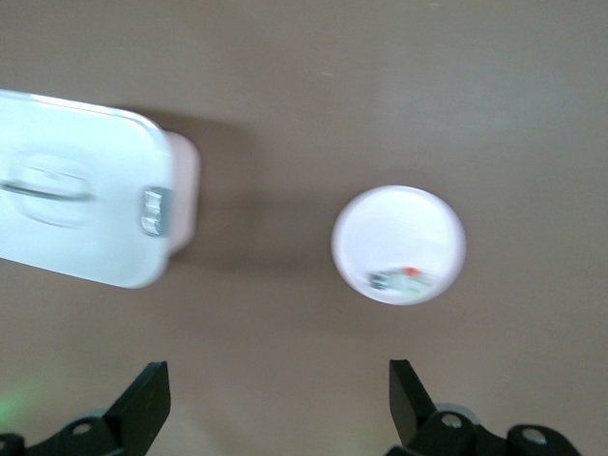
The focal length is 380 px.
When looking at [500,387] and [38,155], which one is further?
[500,387]

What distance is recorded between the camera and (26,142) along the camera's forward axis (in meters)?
0.498

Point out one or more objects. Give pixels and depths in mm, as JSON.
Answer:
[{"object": "switch", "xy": [396, 279], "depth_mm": 563}, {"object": "plate", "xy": [398, 224], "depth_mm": 569}]

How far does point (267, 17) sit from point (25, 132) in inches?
14.63

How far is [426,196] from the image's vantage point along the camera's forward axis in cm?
55.0

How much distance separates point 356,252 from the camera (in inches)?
23.27

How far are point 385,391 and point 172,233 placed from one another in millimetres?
438

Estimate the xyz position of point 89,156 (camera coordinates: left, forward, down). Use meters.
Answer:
(0.279, 0.483, -0.092)

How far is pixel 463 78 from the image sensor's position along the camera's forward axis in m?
0.519

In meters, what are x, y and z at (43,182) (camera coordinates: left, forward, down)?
(0.355, 0.506, -0.063)

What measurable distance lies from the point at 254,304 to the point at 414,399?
0.553 m

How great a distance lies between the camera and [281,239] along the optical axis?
2.026 ft

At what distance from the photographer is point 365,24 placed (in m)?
0.530

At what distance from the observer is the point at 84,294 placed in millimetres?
718

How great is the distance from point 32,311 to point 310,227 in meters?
0.608

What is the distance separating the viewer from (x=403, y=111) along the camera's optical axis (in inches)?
21.38

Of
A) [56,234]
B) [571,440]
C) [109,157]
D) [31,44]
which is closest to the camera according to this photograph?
[109,157]

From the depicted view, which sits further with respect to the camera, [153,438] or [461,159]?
[461,159]
